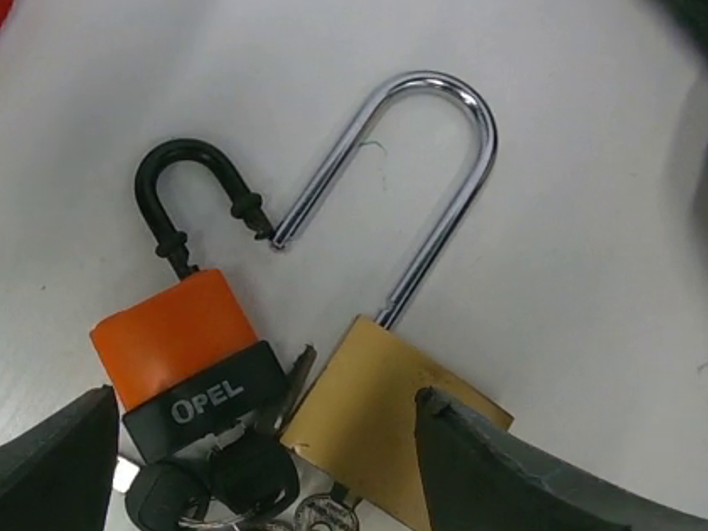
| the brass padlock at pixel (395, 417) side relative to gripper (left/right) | right |
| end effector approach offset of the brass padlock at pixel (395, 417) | 0.02 meters |
